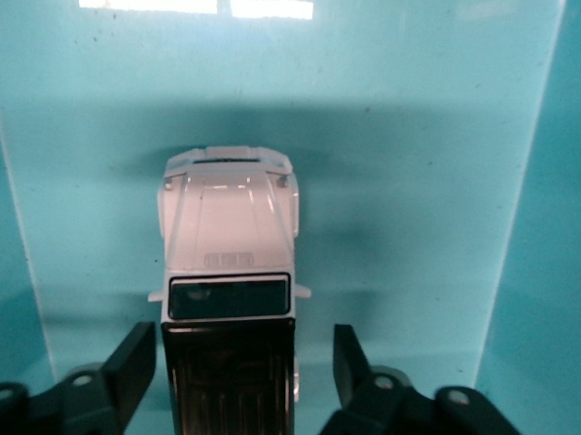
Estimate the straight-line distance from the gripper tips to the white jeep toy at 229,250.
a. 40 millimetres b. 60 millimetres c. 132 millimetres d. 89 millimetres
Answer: b.
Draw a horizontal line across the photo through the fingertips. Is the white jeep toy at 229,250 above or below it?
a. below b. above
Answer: b.
